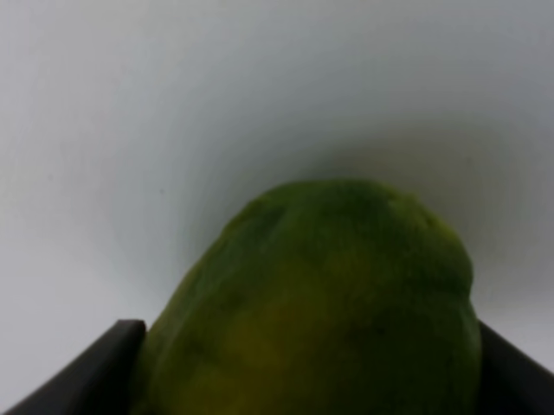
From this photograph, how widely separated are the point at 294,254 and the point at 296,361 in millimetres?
17

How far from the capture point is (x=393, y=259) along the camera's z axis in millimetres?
86

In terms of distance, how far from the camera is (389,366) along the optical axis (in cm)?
8.1

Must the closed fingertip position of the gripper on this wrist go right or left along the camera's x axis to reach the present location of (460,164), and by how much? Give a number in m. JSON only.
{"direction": "right", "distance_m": 0.039}

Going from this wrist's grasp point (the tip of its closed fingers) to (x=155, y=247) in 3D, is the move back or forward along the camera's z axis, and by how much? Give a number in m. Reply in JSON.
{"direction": "forward", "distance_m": 0.021}

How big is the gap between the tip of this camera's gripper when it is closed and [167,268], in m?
0.044

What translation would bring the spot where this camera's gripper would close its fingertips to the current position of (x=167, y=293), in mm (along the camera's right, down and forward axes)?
(-35, -8, 27)

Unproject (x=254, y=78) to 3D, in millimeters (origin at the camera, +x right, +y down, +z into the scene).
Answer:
(-5, -30, 119)

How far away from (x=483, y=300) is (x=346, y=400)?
0.245 feet

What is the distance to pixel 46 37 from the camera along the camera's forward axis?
0.119 m

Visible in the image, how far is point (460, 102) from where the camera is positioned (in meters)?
0.117

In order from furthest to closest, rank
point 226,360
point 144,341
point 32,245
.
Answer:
1. point 32,245
2. point 144,341
3. point 226,360

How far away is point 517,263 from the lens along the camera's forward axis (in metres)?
0.133

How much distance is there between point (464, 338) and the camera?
0.292 ft

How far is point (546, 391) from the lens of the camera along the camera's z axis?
83 mm

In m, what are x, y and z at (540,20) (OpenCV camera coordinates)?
(0.055, -0.039, 0.108)

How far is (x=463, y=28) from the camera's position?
11.1 cm

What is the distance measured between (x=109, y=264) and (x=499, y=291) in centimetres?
10.4

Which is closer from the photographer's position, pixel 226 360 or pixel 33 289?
pixel 226 360

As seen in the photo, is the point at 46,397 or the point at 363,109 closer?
the point at 46,397

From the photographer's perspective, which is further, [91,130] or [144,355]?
[91,130]

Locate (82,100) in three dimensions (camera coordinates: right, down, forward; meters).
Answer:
(-0.046, -0.026, 0.124)

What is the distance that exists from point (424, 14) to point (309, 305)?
6.8 cm

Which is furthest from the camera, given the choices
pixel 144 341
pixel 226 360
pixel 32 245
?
pixel 32 245

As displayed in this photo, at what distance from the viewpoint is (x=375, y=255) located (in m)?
0.086

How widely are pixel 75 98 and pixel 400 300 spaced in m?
0.088
